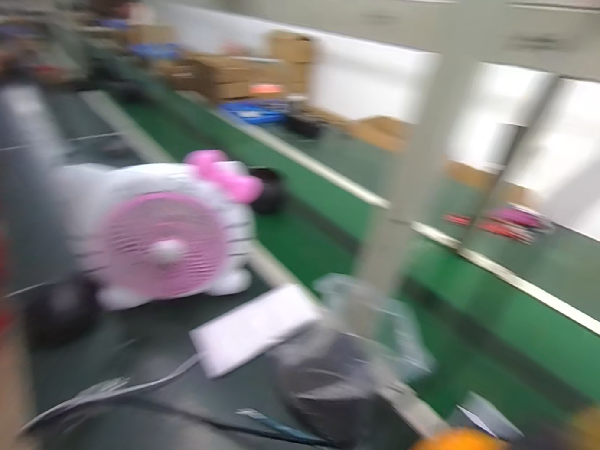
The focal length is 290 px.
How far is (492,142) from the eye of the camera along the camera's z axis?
3.523 ft

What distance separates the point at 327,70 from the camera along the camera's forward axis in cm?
140.1

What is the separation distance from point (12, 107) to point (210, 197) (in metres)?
1.859

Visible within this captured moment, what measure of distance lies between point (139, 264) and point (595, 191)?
2.050 metres

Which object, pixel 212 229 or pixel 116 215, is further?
pixel 212 229

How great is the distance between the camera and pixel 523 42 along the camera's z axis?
24.1 centimetres

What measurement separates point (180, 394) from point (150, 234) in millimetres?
243

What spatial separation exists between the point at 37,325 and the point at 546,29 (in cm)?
73.4

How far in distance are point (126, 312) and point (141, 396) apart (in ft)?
0.526

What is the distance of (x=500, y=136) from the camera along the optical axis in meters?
1.048

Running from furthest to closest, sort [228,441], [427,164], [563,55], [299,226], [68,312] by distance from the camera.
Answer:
[427,164]
[299,226]
[68,312]
[228,441]
[563,55]

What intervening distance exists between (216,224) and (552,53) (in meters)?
0.446

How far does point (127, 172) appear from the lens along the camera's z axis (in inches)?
17.75

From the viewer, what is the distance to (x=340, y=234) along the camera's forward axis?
0.928 meters

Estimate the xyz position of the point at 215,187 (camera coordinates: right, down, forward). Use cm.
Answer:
(-13.4, -6.0, 46.4)

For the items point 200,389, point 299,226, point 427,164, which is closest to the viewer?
point 200,389

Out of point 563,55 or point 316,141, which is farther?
point 316,141

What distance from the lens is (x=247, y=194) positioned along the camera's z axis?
49.4 centimetres

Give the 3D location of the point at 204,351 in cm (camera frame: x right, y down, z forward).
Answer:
(-15.3, 20.4, 47.1)

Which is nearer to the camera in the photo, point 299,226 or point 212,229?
point 212,229

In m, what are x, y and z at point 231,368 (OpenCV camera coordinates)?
(-0.109, 0.227, 0.462)

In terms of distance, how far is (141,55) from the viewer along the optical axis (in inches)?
91.29

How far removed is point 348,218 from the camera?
0.936m
